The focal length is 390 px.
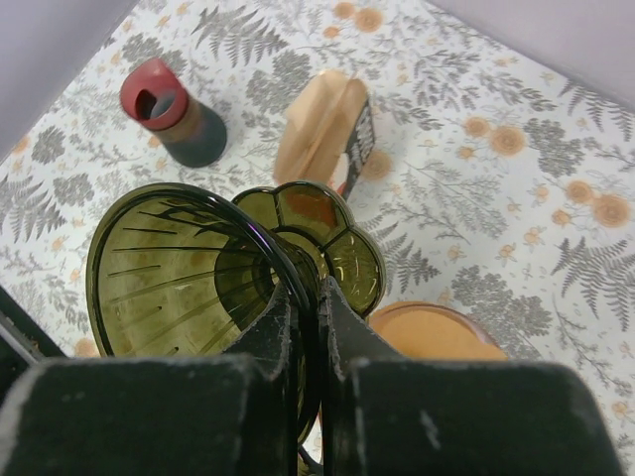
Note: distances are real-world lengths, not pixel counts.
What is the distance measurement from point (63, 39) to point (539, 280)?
0.784m

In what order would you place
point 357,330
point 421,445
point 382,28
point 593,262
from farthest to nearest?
point 382,28 → point 593,262 → point 357,330 → point 421,445

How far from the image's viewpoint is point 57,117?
0.609 m

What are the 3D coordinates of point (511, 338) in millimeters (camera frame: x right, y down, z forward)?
(231, 117, 456)

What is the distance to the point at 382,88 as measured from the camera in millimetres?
535

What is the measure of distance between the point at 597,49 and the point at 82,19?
29.18 inches

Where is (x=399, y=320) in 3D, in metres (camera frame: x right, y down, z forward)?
(0.057, 0.055, 0.264)

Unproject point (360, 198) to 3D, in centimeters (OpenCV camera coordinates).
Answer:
(5.9, -5.3, 51.3)

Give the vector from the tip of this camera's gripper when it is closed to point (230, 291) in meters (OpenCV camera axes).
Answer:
(-0.041, 0.008, 0.046)

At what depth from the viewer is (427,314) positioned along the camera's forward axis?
0.262 metres

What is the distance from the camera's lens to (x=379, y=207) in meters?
0.507

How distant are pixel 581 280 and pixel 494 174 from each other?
162 mm

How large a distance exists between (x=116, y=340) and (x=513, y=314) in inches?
17.27

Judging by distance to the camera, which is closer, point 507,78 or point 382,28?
point 507,78

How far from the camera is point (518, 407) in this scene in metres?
0.031

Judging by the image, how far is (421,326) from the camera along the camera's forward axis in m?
0.263

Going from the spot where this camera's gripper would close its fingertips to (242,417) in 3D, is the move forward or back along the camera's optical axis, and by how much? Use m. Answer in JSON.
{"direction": "back", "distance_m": 0.116}

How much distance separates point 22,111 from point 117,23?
210mm

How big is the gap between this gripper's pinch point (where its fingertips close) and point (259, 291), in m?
0.054

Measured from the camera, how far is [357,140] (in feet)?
1.425

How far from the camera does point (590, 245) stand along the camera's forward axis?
460 millimetres

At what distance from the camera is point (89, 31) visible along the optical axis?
0.635 metres

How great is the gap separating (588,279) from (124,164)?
0.639m

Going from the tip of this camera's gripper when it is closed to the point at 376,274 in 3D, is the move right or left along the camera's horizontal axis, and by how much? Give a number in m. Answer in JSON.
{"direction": "right", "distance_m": 0.029}

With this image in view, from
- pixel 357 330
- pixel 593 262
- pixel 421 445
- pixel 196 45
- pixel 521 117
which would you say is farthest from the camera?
pixel 196 45

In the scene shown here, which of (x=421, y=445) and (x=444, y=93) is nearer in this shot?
(x=421, y=445)

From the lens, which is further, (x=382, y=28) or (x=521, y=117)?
(x=382, y=28)
